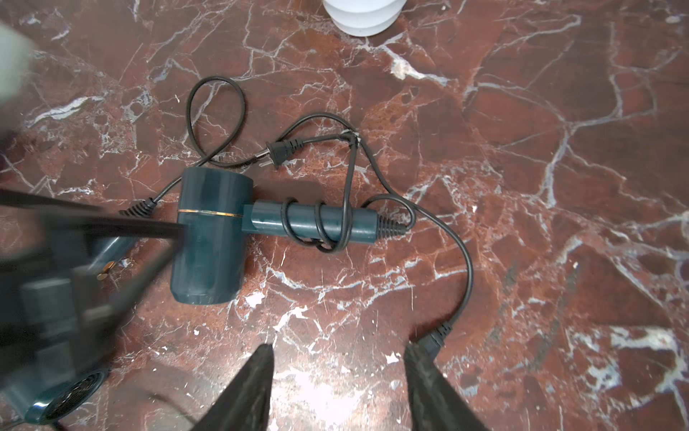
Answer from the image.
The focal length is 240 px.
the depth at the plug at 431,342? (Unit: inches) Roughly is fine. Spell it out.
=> nine inches
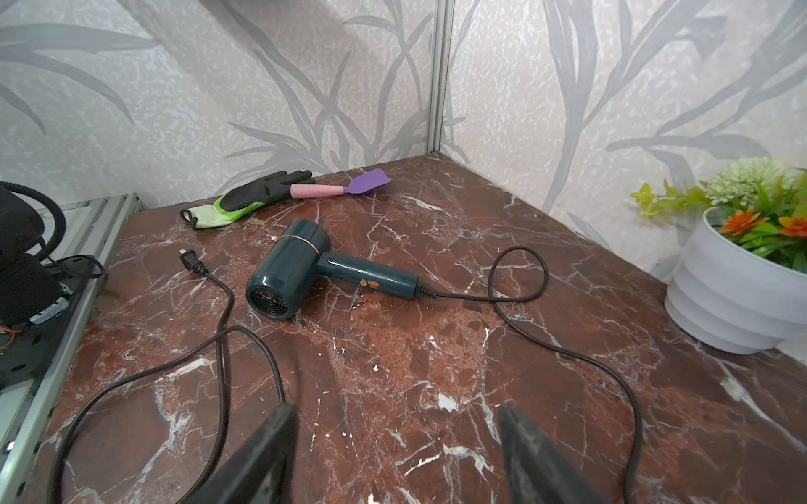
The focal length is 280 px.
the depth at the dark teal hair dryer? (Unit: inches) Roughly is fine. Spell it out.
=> fourteen inches
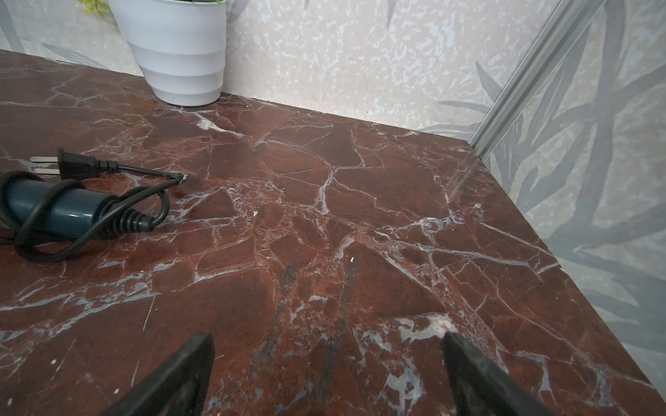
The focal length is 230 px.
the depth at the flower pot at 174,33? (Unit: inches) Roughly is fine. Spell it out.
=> ten inches
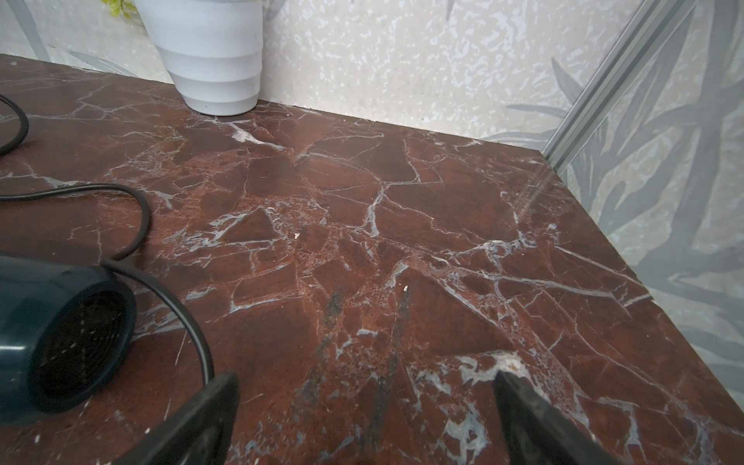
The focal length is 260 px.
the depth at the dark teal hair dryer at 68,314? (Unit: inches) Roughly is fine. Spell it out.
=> four inches
